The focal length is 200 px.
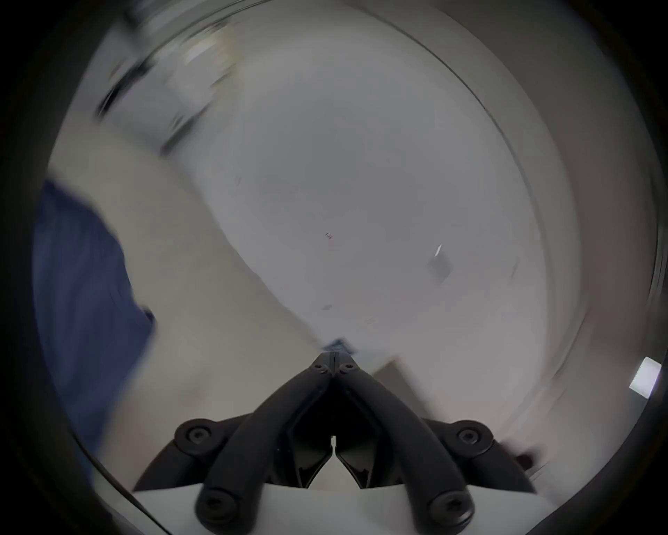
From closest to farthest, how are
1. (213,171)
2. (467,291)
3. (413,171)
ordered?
(213,171), (413,171), (467,291)

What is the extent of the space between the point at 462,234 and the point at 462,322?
2.173 feet

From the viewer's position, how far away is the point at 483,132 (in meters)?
0.982

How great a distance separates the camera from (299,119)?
1033mm

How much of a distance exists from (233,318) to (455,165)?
1.631 meters

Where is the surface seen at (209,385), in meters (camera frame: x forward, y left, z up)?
(0.704, 0.591, -0.556)

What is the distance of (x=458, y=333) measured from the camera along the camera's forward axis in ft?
4.244

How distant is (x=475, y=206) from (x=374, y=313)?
1.062m

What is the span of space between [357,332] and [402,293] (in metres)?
0.394

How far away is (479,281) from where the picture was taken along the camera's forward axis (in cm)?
124.2

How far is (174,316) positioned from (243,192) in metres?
0.777

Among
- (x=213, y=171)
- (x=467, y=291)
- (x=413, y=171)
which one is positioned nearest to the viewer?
(x=213, y=171)

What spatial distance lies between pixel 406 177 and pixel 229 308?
49.56 inches

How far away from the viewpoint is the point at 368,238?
1.194 metres

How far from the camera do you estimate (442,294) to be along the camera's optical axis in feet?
4.134

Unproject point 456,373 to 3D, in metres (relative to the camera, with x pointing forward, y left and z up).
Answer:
(1.332, -1.046, -0.906)

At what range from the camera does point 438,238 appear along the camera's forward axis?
3.988 feet

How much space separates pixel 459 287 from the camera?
1.250 m

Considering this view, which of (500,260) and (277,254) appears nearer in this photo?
(277,254)

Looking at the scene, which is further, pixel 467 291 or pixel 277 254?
pixel 467 291

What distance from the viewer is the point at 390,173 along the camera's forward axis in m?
1.146

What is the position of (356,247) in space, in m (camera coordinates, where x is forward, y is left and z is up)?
(1.191, -0.132, 0.126)
